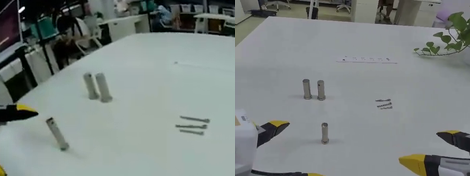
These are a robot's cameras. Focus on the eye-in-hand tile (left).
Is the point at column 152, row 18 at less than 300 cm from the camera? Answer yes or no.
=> no
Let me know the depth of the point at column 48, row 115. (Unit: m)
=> ~0.403 m
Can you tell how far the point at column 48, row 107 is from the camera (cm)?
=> ~44.0 cm
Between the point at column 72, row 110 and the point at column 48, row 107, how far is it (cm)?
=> ~9.6 cm
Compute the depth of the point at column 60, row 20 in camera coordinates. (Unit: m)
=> ~2.127 m
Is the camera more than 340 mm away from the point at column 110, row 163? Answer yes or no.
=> no
